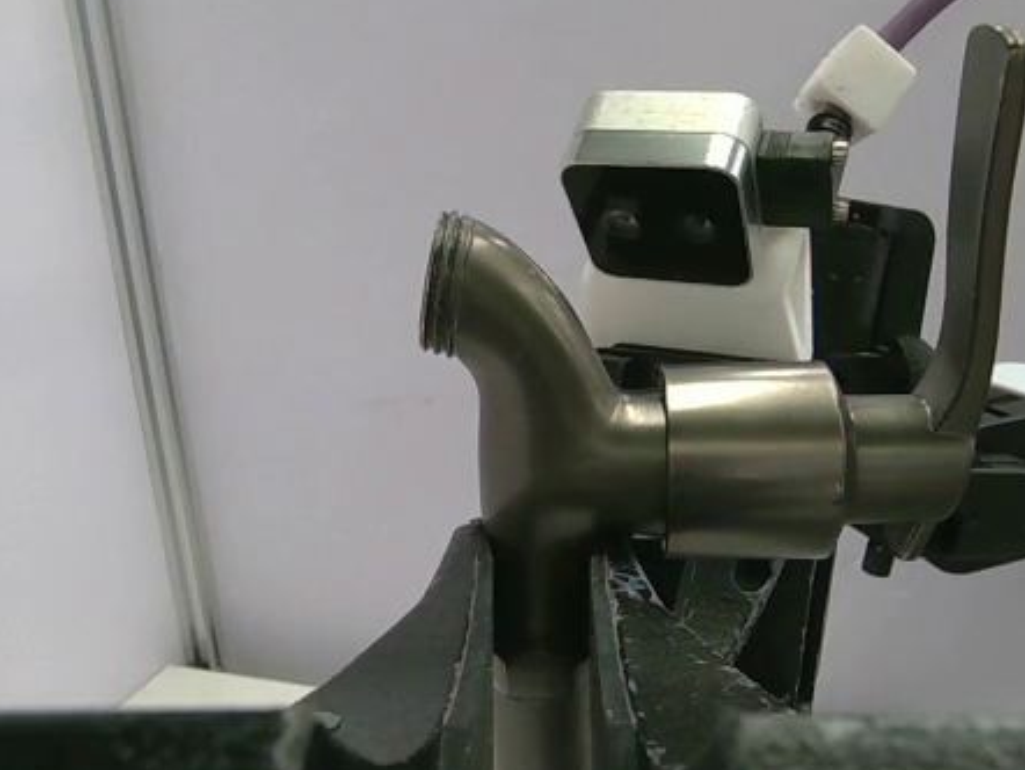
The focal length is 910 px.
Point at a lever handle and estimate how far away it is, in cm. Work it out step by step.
Location: (954, 386)
Endpoints: (947, 435), (1005, 29)
Span in the image = √((1005 - 947)² + (435 - 29)²) = 410 px
Real span ≈ 5.4 cm
Depth = focal length · real span / span in the image = 910 · 5.4 / 410 = 12.0 cm
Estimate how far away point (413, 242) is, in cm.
77.7
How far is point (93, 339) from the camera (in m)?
0.810
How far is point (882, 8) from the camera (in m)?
0.632
